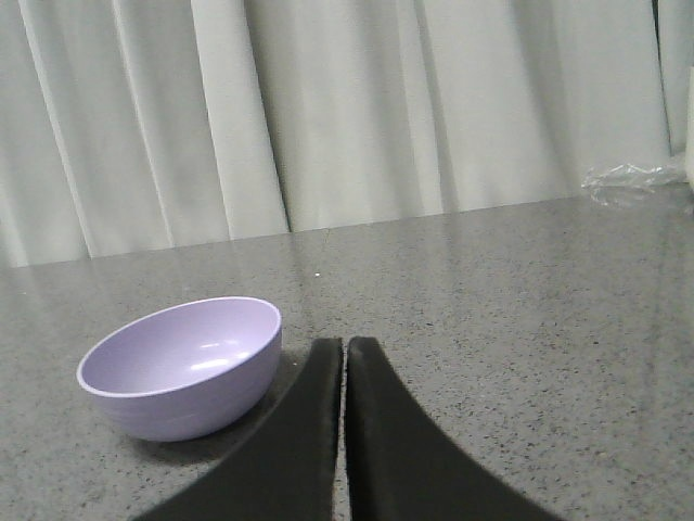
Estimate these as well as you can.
<question>Would a 0.13 m advance of the TCP along its approach vector fall short of the pale lavender bowl at (187, 368)? Answer yes or no.</question>
<answer>Yes.</answer>
<question>How much lateral travel brings the tool tip in line with the pale lavender bowl at (187, 368), in m?</question>
<answer>0.117 m left.</answer>
